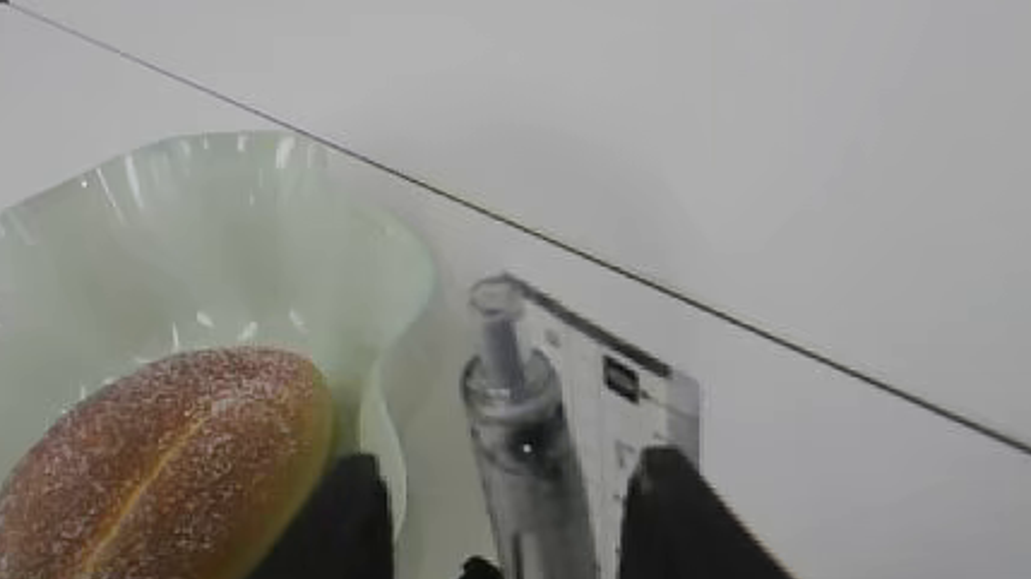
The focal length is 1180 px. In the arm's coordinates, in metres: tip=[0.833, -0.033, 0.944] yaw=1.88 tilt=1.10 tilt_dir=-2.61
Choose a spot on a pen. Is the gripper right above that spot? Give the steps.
Pen: at (541, 560)
Spot straight below the gripper: (498, 484)
Offset right in the picture ~ 0.005 m
Offset up in the picture ~ -0.010 m
Picture right, in the arm's axes = (cos(yaw), sin(yaw)) = (cos(1.88), sin(1.88)) = (-0.304, 0.953)
Picture up, in the arm's axes = (-sin(yaw), cos(yaw)) = (-0.953, -0.304)
Move = offset right * picture right + offset up * picture up = 0.005 * (-0.304, 0.953) + (-0.010) * (-0.953, -0.304) = (0.008, 0.008) m
Target = tip + move = (0.833, -0.033) + (0.008, 0.008) = (0.841, -0.025) m
Distance to move = sqrt(0.008**2 + 0.008**2) = 0.011 m
Lined up (within 0.02 m)? 0.011 < 0.02, so yes
